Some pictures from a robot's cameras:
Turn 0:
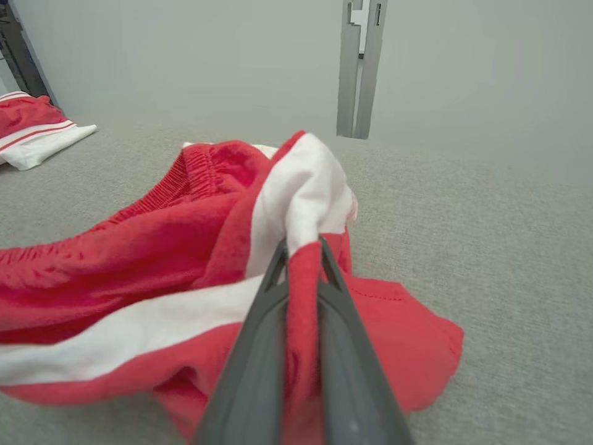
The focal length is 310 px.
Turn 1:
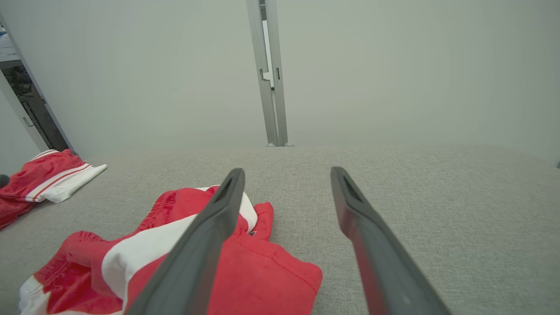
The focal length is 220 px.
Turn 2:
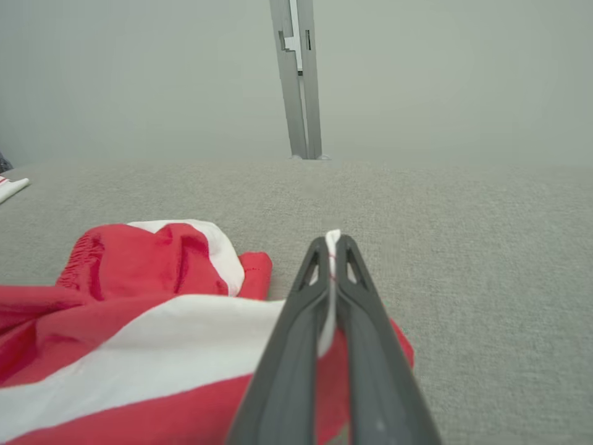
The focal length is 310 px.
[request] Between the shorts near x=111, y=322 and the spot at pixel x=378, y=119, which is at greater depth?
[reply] The spot at pixel x=378, y=119
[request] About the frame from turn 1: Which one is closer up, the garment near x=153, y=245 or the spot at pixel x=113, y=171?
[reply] The garment near x=153, y=245
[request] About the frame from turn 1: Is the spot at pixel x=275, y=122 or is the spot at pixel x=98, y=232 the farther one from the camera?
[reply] The spot at pixel x=275, y=122
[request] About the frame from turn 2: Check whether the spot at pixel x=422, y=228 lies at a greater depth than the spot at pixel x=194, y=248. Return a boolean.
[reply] True
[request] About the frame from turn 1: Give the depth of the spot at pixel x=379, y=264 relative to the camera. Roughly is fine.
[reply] 6 cm
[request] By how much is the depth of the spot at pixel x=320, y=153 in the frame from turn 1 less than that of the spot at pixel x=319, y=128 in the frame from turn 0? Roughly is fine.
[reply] 30 cm
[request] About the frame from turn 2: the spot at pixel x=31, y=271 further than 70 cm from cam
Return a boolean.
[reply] False
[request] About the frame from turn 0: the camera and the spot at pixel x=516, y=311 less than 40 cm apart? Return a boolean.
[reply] True
